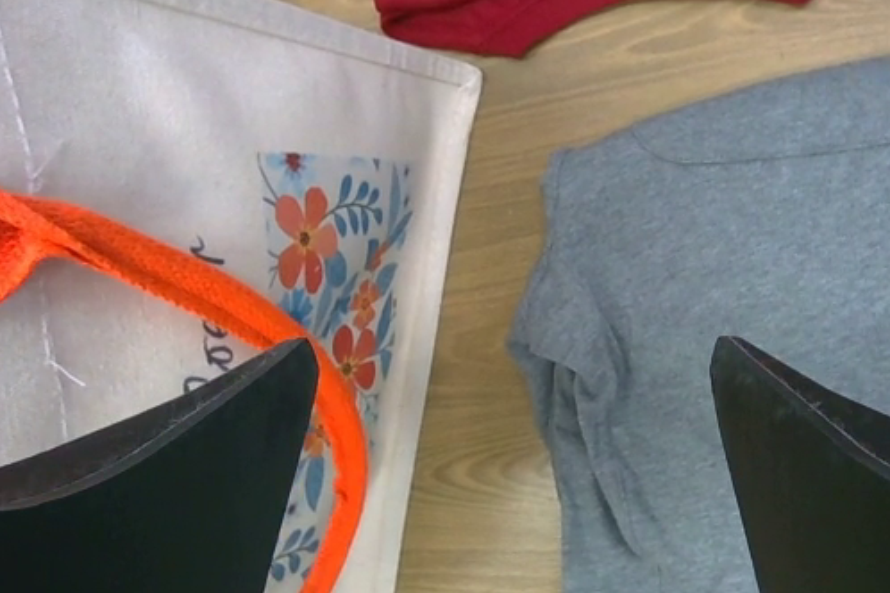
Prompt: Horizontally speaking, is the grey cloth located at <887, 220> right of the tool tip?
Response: Yep

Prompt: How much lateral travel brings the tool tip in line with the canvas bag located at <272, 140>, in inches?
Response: Left 3.5 in

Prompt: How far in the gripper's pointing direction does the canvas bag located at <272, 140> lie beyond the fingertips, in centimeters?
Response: 11.7 cm

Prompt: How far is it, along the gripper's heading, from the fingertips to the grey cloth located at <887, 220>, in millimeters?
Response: 122 mm

